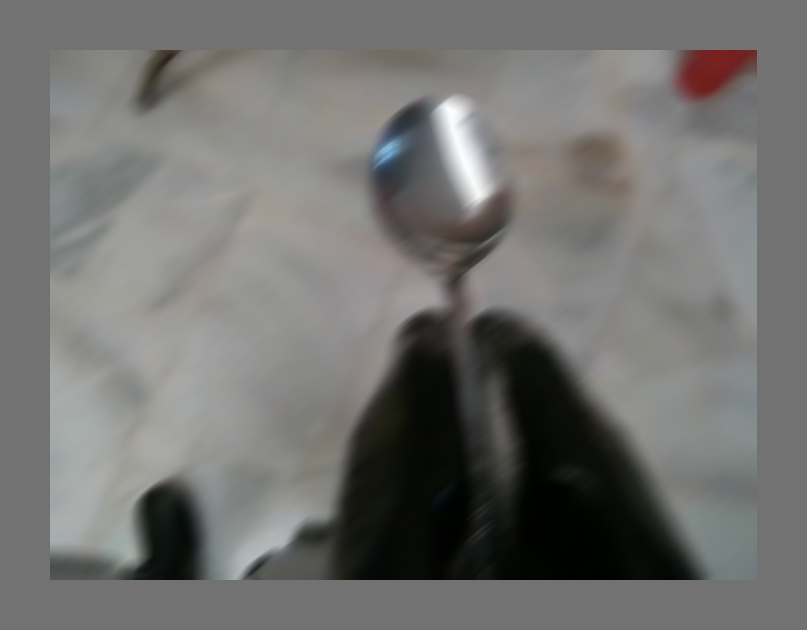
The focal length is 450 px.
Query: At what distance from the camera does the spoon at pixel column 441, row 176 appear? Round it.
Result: 0.12 m.
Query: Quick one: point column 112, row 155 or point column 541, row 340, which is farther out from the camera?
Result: Point column 112, row 155.
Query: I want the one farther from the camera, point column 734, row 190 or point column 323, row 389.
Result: Point column 734, row 190.
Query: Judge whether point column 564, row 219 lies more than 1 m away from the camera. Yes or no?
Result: No.
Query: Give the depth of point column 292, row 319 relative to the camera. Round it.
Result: 0.70 m.
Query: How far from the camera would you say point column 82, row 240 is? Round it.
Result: 0.77 m.
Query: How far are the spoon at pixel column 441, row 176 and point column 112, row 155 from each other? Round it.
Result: 0.93 m.
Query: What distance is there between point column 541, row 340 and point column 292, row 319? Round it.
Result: 0.65 m.
